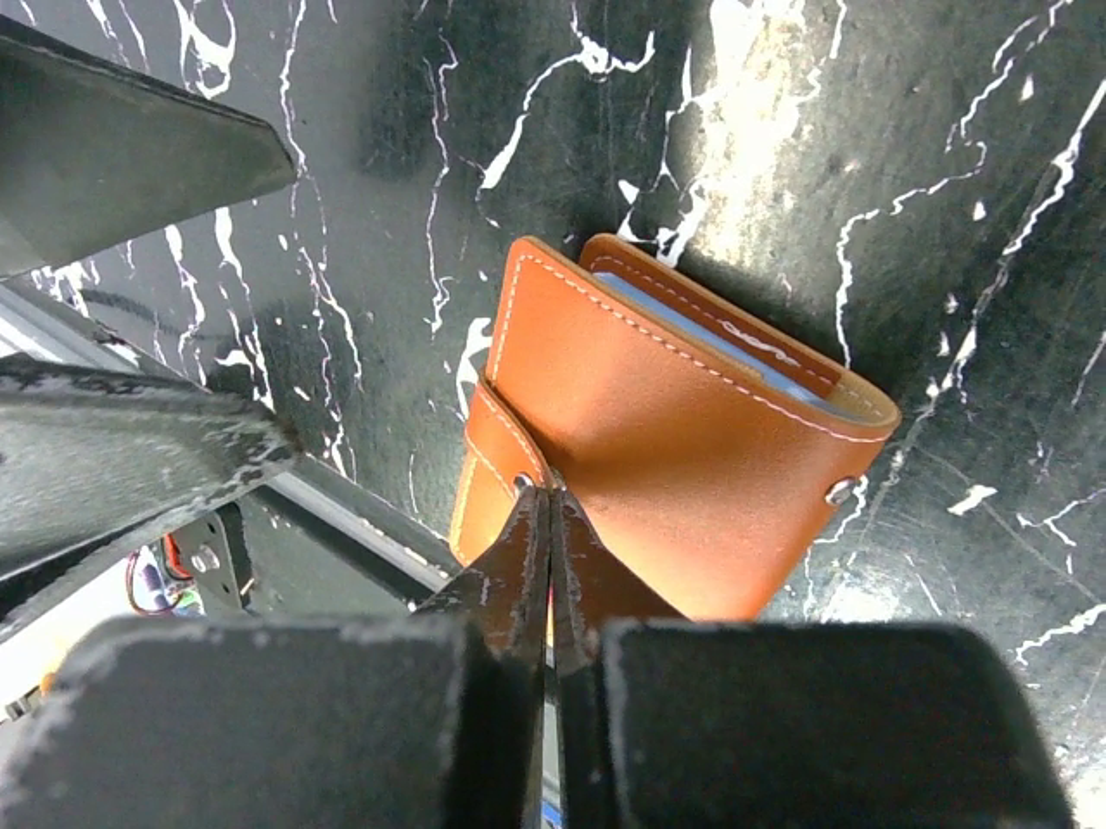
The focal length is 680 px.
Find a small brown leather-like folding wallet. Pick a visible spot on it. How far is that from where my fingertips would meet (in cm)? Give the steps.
Where the fingertips would meet: at (551, 510), depth ~ 14.9 cm
Small brown leather-like folding wallet: at (709, 441), depth ~ 12.6 cm
Forward = object depth - fingertip depth = 12.6 - 14.9 = -2.3 cm
Right of the fingertips ~ 2.9 cm
Down from the fingertips ~ -1.6 cm
Total distance = sqrt(forward**2 + right**2 + down**2) = sqrt((-2.3)**2 + 2.9**2 + (-1.6)**2) = 4.0 cm
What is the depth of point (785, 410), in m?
0.116
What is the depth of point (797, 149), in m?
0.115
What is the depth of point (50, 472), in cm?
8.6
